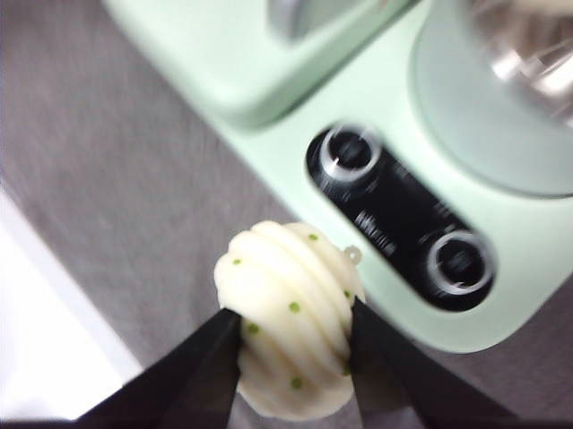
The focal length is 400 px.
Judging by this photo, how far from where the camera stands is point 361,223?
0.779 feet

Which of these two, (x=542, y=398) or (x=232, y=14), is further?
(x=542, y=398)

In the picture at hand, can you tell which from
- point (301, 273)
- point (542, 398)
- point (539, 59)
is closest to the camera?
point (301, 273)

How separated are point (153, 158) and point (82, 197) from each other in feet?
0.199

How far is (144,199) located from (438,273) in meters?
0.215

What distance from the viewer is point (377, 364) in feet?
0.285

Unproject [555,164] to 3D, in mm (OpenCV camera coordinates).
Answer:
(128, -24, 192)

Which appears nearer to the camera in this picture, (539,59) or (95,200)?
(539,59)

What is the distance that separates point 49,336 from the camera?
291 millimetres

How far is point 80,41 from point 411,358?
0.366 meters

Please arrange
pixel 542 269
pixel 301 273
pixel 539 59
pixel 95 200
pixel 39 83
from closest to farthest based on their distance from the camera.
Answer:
pixel 301 273 → pixel 539 59 → pixel 542 269 → pixel 95 200 → pixel 39 83

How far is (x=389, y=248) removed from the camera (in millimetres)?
234

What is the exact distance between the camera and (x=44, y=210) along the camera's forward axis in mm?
311

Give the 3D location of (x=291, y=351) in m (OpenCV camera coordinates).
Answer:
(0.001, 0.036, 0.105)

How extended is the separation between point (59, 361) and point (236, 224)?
155 millimetres

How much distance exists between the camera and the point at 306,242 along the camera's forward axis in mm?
123

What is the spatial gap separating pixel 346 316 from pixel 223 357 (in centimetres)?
3.5

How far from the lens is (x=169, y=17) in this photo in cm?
23.6

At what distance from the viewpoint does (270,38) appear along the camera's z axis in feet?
0.747

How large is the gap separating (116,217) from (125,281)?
0.162 feet

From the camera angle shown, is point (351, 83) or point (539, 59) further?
point (351, 83)

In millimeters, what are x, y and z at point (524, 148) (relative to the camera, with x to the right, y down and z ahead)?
(112, -31, 189)

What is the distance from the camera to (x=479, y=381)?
10.61 inches
